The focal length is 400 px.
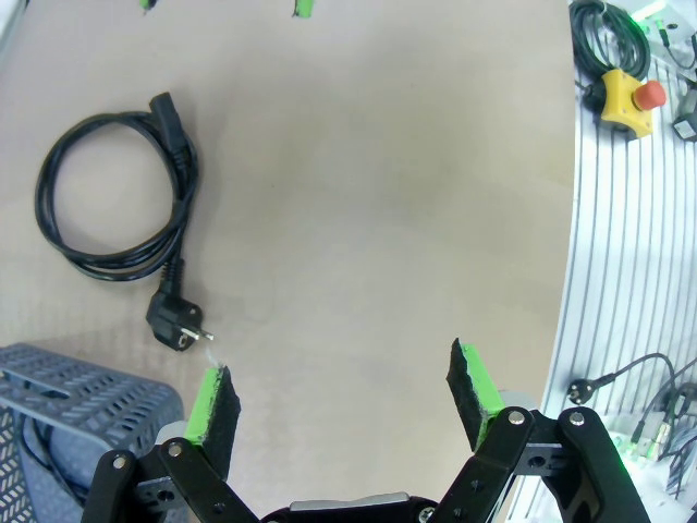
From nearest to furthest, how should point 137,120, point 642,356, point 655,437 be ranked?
point 137,120 → point 655,437 → point 642,356

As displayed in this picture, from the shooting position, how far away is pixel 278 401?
11.71 inches

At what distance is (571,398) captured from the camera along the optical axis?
440mm

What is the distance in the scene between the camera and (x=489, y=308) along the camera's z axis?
12.01 inches

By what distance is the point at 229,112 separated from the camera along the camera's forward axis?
287 mm

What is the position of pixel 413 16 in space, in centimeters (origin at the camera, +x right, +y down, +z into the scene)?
(5.5, -21.7, 29.3)

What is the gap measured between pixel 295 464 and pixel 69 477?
242 mm

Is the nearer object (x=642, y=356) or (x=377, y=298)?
(x=377, y=298)

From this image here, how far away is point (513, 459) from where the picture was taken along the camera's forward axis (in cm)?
7.5

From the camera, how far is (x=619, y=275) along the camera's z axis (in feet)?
1.528

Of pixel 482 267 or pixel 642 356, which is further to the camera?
pixel 642 356

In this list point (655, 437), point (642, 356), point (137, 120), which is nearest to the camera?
point (137, 120)

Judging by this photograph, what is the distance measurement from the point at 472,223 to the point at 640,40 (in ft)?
1.638

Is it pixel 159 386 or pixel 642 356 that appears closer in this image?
pixel 159 386

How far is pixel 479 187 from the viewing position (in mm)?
301

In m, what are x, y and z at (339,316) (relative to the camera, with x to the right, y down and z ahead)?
(-0.008, 0.037, 0.298)

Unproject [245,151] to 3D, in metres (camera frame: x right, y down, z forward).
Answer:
(-0.080, -0.089, 0.289)

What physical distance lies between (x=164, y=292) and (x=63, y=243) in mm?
119

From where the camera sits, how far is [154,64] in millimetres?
281

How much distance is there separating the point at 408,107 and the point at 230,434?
0.269 meters

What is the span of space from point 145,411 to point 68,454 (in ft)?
0.554

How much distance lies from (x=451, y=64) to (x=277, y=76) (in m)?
0.145

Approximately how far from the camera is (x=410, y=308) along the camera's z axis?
301 mm
